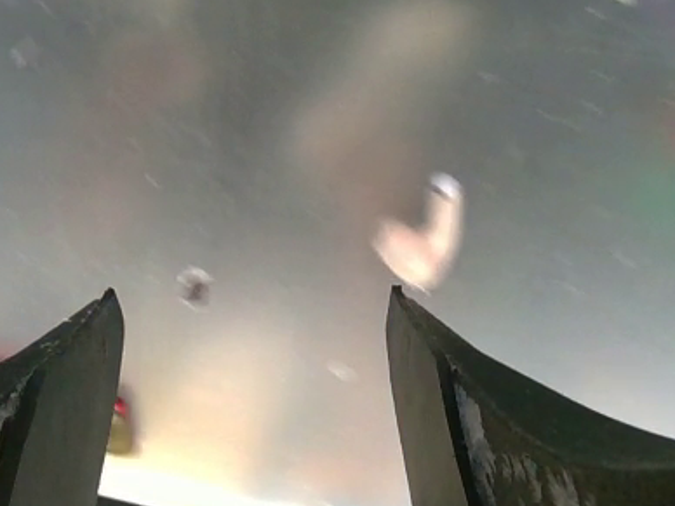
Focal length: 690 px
Give the depth of the point at (274, 42) relative to the camera.
13.3 cm from the camera.
Is the separation between the point at (240, 261) and the camera under 40 cm? Reply YES or NO.
YES
Estimate the distance between the camera and the point at (65, 110).
It's 15.8 cm away.
How far is the point at (392, 7) from where the picture was taken?
Maybe 12.4 cm.
